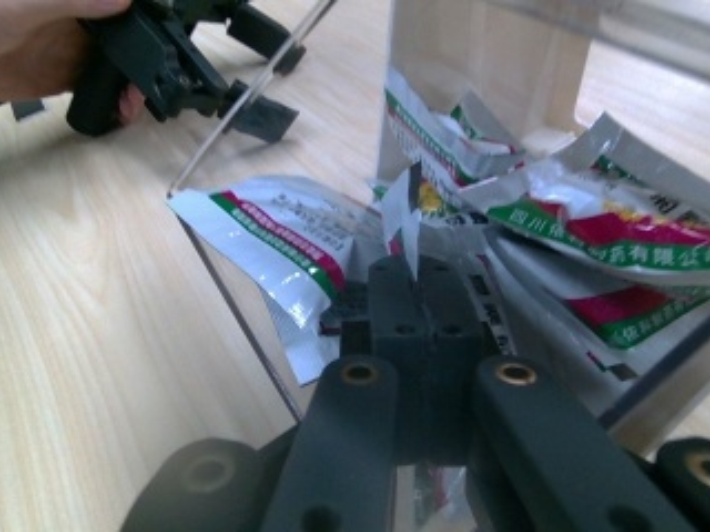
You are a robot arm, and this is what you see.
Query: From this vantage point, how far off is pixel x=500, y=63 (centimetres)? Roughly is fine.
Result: 20
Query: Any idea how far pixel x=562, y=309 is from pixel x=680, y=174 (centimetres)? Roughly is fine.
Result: 5
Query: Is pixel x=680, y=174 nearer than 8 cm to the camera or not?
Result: no
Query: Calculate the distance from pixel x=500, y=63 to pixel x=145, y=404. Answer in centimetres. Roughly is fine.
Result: 20
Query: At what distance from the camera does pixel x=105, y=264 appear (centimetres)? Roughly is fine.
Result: 24
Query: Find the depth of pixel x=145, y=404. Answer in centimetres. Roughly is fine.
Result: 19
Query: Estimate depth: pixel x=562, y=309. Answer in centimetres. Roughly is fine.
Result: 13
